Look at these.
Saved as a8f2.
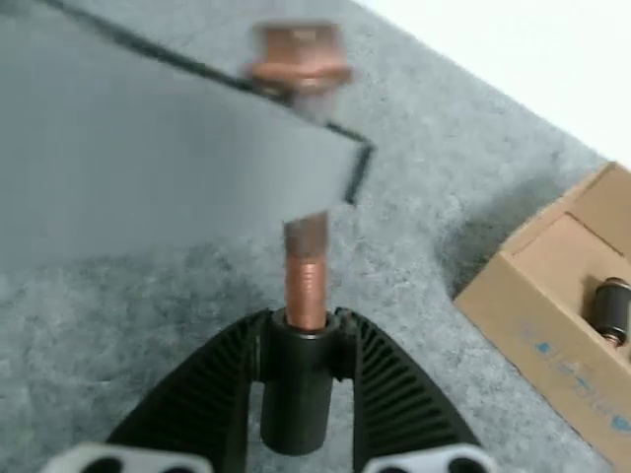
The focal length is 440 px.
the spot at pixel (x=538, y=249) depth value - 30.4 cm
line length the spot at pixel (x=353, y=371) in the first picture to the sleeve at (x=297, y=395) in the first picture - 1.6 cm
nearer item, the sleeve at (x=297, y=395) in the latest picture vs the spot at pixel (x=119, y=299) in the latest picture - the sleeve at (x=297, y=395) in the latest picture
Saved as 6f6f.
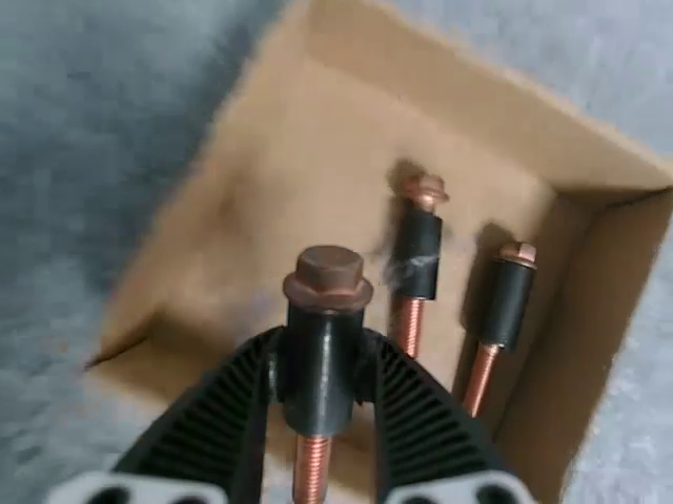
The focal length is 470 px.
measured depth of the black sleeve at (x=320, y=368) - 11.2 cm
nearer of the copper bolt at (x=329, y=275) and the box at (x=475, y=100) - the copper bolt
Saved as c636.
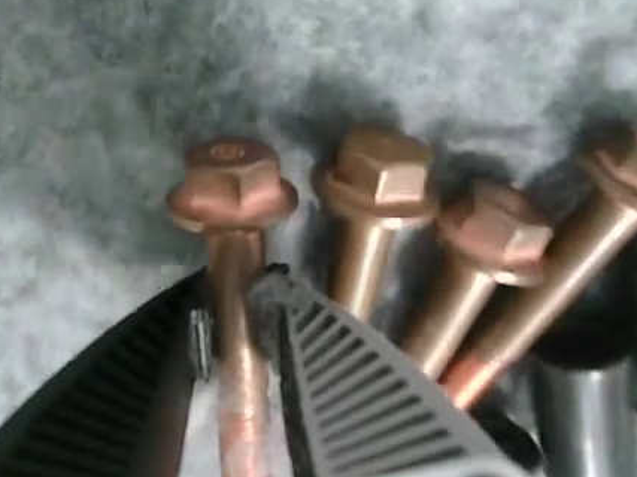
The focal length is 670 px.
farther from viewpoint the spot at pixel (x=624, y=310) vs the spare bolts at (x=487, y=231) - the spot at pixel (x=624, y=310)
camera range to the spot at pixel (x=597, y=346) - 12.7 cm
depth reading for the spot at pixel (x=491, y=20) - 10.5 cm
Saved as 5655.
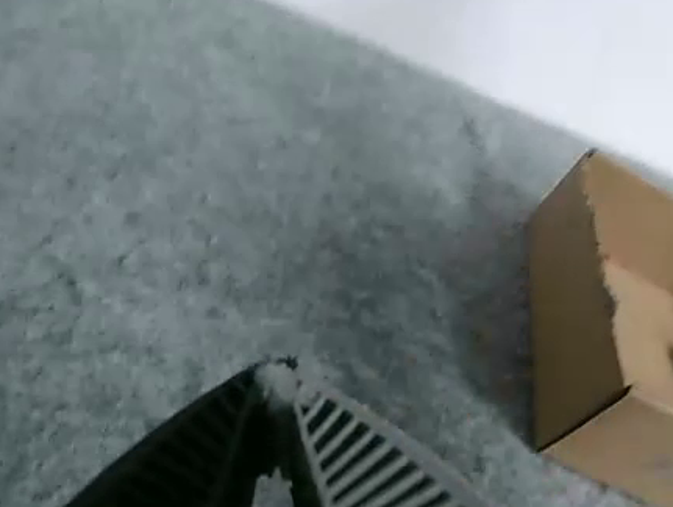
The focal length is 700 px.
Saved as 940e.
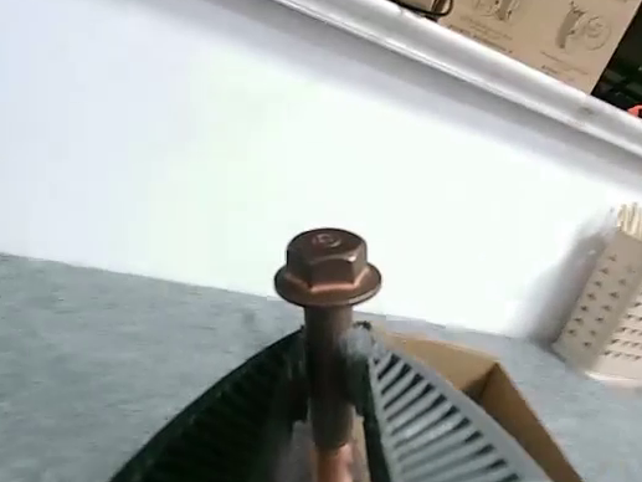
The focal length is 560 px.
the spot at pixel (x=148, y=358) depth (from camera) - 38.1 cm
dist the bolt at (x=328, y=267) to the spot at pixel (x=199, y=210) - 39.5 cm
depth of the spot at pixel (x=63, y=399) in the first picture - 17.4 cm
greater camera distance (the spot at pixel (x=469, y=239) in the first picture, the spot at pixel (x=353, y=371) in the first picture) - the spot at pixel (x=469, y=239) in the first picture
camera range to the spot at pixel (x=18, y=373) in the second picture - 18.8 cm
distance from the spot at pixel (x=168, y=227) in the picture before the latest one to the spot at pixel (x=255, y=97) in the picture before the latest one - 11.1 cm
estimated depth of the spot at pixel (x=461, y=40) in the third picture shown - 10.6 cm
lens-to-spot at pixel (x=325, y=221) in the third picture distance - 12.0 cm
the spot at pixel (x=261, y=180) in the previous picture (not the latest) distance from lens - 31.3 cm
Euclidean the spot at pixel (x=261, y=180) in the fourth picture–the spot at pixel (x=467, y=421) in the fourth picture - 13.5 cm
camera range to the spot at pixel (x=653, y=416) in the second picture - 22.2 cm
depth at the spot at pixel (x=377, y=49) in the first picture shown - 43.6 cm
